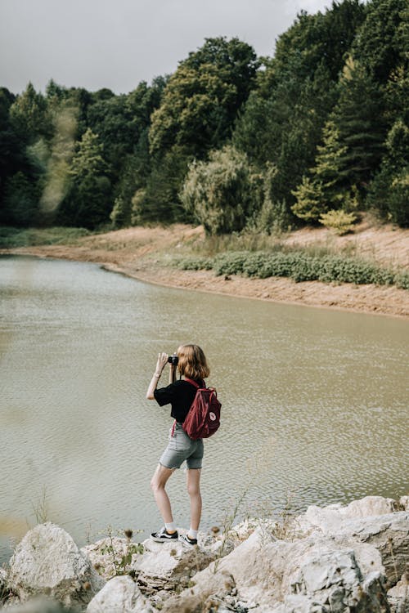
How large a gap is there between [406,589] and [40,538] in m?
1.86

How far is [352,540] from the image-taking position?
11.5 ft

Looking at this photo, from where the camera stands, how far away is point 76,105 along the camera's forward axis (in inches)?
1001

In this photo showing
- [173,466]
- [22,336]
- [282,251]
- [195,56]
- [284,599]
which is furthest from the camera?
[195,56]

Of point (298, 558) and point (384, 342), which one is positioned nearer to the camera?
point (298, 558)

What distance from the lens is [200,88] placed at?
5434cm

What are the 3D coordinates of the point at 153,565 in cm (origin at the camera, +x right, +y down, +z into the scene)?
(-29, 148, 373)

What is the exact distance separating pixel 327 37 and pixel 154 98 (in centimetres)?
2694

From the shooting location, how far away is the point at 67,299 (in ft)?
63.7

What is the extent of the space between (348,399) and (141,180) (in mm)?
46254

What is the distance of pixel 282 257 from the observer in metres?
23.0

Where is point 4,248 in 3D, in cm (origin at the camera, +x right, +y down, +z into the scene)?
(-1298, -380, 4231)

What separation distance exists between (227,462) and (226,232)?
77.6 ft

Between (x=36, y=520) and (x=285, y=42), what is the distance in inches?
2063

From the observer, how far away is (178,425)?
4.25 m

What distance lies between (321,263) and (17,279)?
39.1 ft

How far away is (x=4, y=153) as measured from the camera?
108 ft

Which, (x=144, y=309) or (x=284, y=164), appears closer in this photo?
(x=144, y=309)

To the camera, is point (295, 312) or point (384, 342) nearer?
point (384, 342)

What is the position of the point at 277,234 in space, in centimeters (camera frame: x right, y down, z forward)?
(313, -306, 2783)

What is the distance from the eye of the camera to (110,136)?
65.4 m

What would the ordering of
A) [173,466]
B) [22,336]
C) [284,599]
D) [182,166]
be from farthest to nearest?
[182,166] → [22,336] → [173,466] → [284,599]

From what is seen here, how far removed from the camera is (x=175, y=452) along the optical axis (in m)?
4.23
